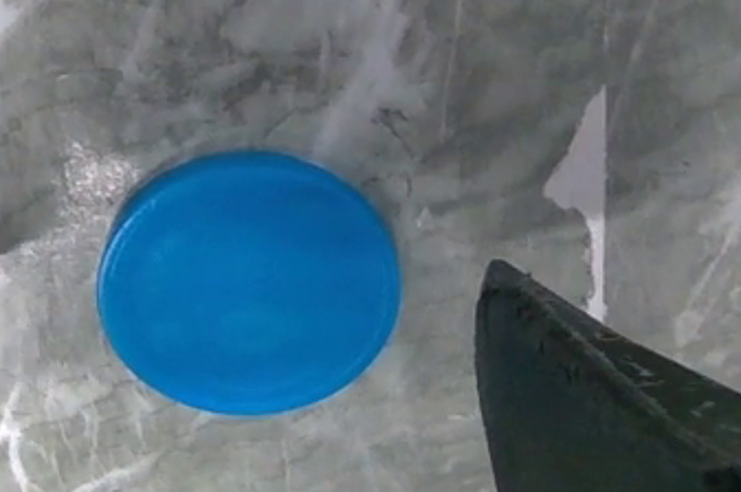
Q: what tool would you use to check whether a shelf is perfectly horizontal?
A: a spirit level
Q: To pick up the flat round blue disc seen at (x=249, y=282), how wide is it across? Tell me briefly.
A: roughly 5.0 centimeters
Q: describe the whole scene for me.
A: a flat, round blue object lies on a grey, marble-patterned surface. a dark, pointed gripper finger reaches in from the lower right, and there's a pale, jagged patch on the surface above it.
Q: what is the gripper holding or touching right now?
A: no object that can be seen
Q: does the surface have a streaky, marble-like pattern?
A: yes, it's streaked with lighter and darker patches like marble.
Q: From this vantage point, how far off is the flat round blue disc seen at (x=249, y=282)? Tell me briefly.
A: I'd say 15.7 centimeters.
